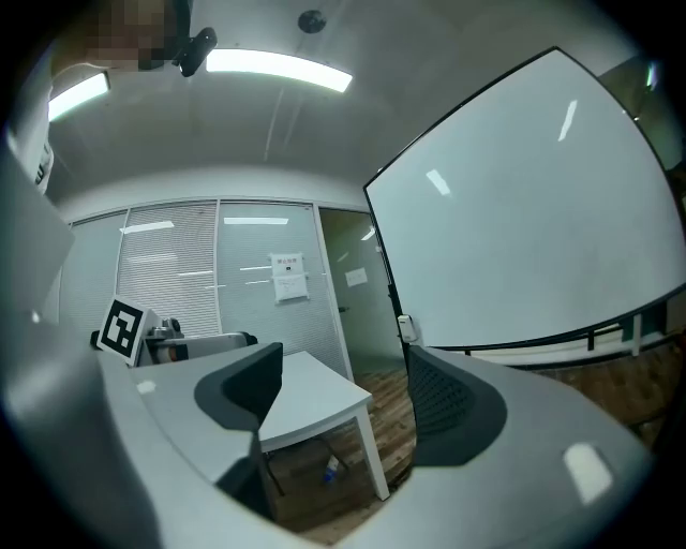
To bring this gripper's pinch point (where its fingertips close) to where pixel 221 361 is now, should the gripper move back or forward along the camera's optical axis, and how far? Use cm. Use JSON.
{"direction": "back", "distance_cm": 5.3}

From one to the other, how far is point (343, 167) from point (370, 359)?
285.1 cm

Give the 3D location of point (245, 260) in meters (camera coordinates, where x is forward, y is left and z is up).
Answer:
(1.392, 0.915, 0.110)

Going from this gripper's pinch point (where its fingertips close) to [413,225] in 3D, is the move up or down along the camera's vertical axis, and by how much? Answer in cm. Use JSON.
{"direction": "up", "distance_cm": 24.9}

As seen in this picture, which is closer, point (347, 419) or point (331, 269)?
point (347, 419)

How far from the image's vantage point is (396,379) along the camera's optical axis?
179.7cm

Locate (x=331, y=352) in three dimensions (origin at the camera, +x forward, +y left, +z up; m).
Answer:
(1.554, 0.118, -0.822)

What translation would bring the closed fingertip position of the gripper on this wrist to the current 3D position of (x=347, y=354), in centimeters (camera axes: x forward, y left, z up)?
(149.6, -5.5, -81.9)

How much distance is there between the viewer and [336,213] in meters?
2.072

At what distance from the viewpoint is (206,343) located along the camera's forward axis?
132mm

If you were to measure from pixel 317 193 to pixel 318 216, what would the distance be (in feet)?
1.190

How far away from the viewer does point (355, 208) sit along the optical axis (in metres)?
2.191

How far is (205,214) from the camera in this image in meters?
1.282

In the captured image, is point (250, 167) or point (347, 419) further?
point (250, 167)

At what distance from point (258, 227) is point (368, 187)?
4.002 feet

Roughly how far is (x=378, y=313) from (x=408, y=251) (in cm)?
145.3

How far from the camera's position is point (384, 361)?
185.0 centimetres

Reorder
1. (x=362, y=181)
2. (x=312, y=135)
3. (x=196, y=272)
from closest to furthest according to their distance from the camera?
(x=196, y=272) → (x=312, y=135) → (x=362, y=181)

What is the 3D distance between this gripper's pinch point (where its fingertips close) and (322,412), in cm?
53.9

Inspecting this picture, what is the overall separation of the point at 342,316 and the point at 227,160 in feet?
7.854

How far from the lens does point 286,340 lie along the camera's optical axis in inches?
54.41

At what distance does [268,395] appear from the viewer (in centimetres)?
6.7

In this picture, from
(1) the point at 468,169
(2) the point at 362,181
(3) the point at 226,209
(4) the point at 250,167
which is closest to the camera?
(1) the point at 468,169

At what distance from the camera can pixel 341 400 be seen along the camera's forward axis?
0.499 m

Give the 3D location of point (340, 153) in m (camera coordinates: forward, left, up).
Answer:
(2.303, 0.049, 1.919)

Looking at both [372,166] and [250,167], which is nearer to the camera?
[250,167]

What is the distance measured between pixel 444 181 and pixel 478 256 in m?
0.306
